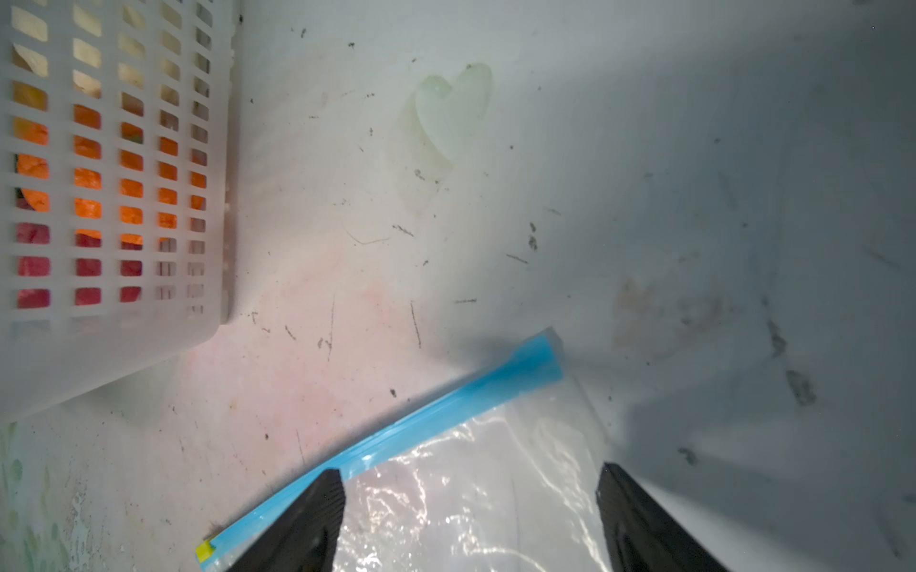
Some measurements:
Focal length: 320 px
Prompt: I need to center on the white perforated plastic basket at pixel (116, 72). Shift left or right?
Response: left

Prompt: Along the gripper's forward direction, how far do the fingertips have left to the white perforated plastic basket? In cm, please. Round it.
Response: roughly 10 cm

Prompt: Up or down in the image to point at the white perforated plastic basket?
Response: up

